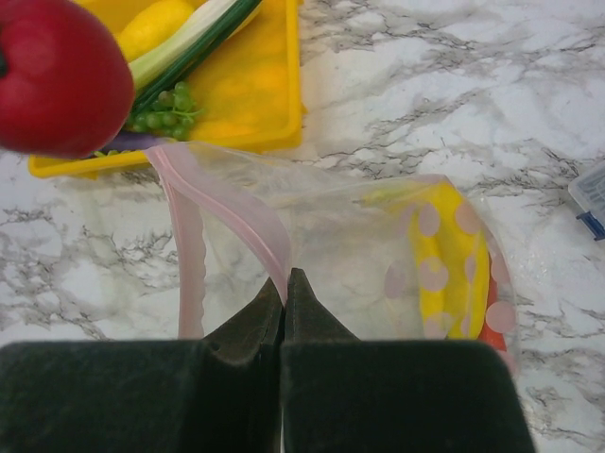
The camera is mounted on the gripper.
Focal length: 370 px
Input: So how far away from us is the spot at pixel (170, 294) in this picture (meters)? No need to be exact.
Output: 0.46 m
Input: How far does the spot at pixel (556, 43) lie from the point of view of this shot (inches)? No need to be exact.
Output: 15 in
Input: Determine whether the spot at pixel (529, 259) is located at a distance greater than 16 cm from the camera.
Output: yes
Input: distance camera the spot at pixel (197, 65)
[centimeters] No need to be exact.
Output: 46 cm
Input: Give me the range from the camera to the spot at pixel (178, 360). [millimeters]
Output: 35 mm
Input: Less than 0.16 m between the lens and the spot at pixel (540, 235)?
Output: no
